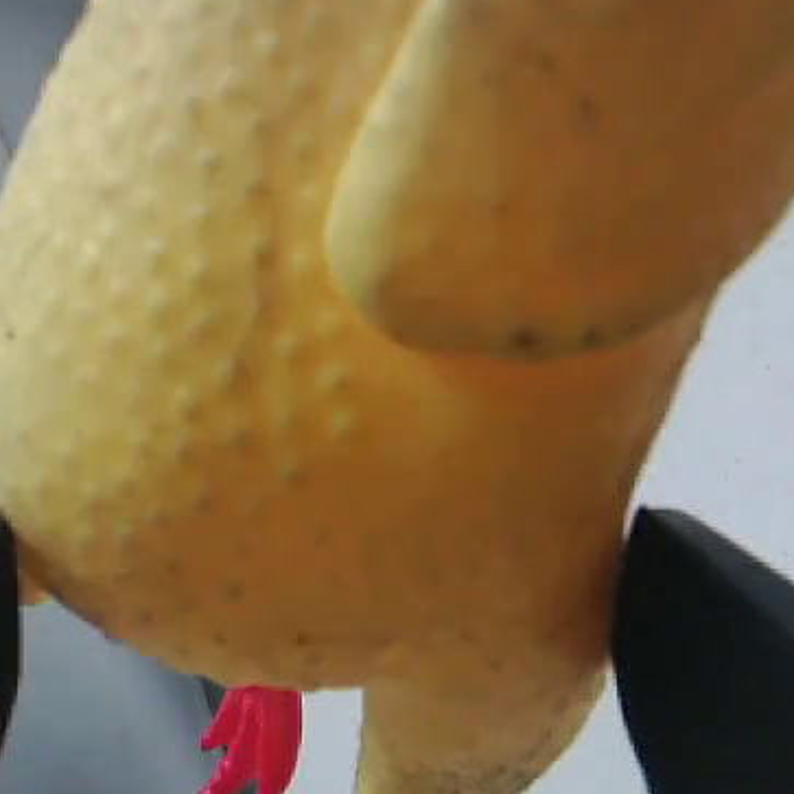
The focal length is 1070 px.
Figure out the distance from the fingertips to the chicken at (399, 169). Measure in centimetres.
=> I estimate 5.9 centimetres.
